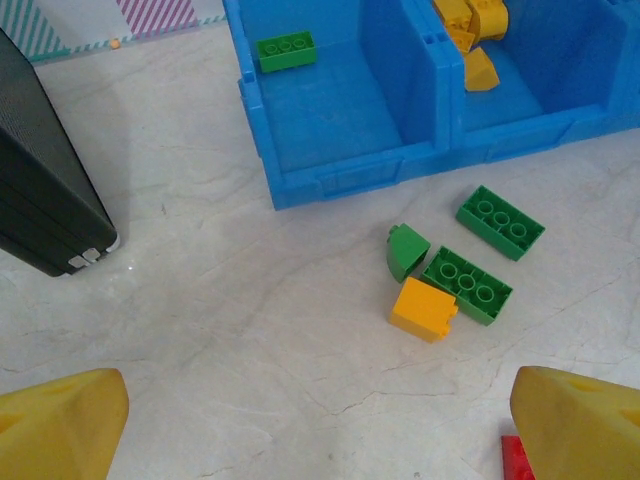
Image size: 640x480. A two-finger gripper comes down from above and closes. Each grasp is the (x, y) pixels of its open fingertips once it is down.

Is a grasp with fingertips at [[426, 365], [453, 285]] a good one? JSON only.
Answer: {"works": true}

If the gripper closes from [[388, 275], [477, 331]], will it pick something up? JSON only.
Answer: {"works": false, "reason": "blocked"}

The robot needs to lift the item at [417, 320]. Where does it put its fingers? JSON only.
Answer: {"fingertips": [[365, 306], [474, 327]]}

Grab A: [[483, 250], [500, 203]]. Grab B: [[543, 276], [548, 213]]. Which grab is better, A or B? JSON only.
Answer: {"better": "A", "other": "slips"}

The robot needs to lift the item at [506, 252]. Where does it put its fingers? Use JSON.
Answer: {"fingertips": [[467, 254], [525, 207]]}

